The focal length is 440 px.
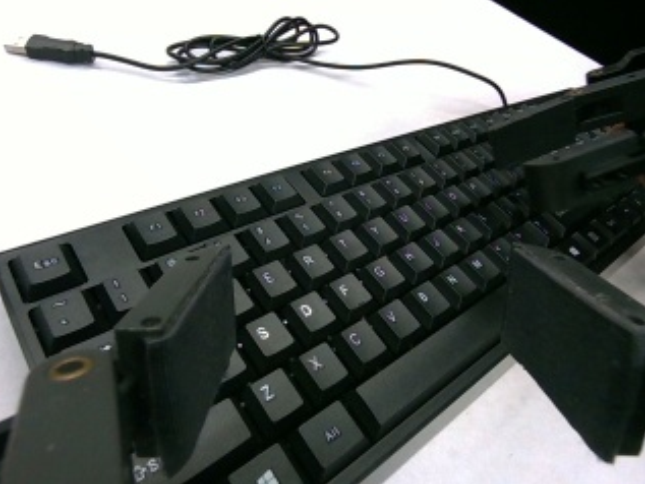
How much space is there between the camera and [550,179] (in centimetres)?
16.3

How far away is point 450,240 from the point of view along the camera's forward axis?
20.6 cm

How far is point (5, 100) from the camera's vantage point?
0.234m

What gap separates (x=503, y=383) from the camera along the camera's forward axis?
0.185 m

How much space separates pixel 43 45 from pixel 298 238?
204 mm

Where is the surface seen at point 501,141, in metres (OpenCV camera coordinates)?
(0.090, -0.050, 0.218)

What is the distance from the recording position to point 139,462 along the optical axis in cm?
9.9

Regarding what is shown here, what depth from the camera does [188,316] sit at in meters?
0.076

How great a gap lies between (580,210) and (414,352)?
0.157 m

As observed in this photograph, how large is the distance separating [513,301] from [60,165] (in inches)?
8.22

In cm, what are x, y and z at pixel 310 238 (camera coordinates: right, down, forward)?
(-0.5, -0.1, 18.8)

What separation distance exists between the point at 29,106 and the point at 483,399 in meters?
0.264

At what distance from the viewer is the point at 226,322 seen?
0.333 ft

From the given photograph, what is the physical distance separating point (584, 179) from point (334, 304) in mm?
105

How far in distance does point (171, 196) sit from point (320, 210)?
73mm

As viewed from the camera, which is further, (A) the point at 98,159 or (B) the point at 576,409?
(A) the point at 98,159

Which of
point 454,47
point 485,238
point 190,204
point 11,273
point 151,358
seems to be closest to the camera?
point 151,358

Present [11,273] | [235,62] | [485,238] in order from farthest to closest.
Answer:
[235,62], [485,238], [11,273]

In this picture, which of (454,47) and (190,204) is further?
(454,47)

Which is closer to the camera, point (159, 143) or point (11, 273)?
point (11, 273)

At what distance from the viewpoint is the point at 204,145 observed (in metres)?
0.246

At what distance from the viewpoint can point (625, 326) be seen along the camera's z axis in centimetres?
6.5

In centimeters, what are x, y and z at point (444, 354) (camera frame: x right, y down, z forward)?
(4.7, 4.3, 16.7)
